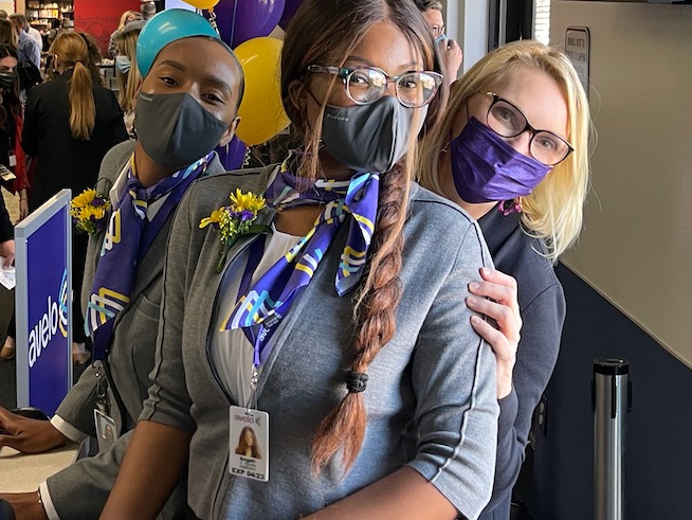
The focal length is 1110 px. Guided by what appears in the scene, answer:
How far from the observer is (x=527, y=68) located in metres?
2.00

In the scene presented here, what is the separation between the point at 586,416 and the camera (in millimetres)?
3195

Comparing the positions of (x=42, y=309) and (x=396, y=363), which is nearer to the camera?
(x=396, y=363)

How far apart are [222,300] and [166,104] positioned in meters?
0.71

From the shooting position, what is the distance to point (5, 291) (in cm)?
620

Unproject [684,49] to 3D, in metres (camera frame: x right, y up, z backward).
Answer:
(0.70, 0.44, -2.34)

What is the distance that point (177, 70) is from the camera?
6.53 feet

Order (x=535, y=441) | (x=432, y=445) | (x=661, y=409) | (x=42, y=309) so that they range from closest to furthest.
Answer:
(x=432, y=445), (x=42, y=309), (x=661, y=409), (x=535, y=441)

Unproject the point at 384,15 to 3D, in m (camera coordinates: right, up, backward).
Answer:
(0.05, 0.29, -1.30)

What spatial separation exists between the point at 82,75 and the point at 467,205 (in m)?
3.27

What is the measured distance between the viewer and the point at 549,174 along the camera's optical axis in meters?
2.06

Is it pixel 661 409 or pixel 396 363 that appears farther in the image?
pixel 661 409

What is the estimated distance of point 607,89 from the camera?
2.84 m

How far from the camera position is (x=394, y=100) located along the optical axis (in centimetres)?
128

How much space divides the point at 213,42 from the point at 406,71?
0.84 meters

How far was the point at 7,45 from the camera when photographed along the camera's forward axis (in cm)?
811

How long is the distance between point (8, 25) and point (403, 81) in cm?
805

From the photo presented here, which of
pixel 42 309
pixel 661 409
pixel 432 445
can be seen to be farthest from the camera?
pixel 661 409

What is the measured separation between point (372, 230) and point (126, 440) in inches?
20.1

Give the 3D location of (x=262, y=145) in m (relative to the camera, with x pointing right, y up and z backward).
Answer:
(-0.28, 0.38, -3.65)

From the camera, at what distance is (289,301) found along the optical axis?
129 centimetres

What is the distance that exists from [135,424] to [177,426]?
4.9 inches

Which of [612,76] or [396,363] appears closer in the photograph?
[396,363]
